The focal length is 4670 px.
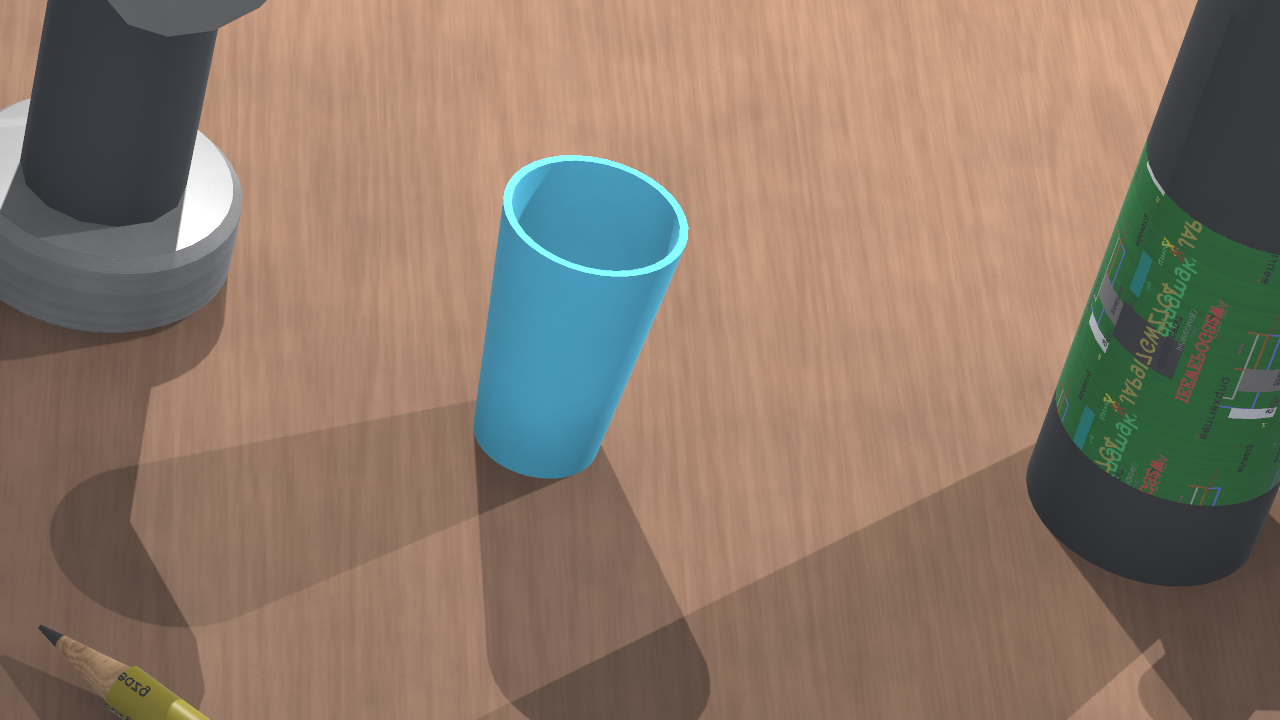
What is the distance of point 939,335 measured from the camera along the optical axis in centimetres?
176.1

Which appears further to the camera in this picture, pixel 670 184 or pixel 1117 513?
pixel 670 184

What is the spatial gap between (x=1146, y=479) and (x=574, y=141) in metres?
0.285

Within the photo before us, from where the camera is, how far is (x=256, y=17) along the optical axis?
1.818 metres

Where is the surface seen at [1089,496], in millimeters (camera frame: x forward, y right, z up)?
(1666, 160, -49)

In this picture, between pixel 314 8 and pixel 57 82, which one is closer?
pixel 57 82

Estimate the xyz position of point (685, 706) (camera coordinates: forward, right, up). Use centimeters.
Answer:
(157.6, 1.5, -11.7)

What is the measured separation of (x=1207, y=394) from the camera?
5.317 feet

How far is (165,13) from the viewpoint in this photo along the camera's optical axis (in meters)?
1.572

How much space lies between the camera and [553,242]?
164.1 cm

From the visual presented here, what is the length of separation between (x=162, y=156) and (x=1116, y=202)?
16.40 inches

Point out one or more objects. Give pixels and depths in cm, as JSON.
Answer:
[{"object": "cup", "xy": [570, 307], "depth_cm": 158.9}]

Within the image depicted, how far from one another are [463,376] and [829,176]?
0.692 ft

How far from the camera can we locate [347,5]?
1.837 metres

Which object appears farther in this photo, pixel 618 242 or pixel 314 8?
pixel 314 8

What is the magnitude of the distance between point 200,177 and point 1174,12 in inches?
19.03

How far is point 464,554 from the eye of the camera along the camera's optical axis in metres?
1.610

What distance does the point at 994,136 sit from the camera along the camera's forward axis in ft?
6.122
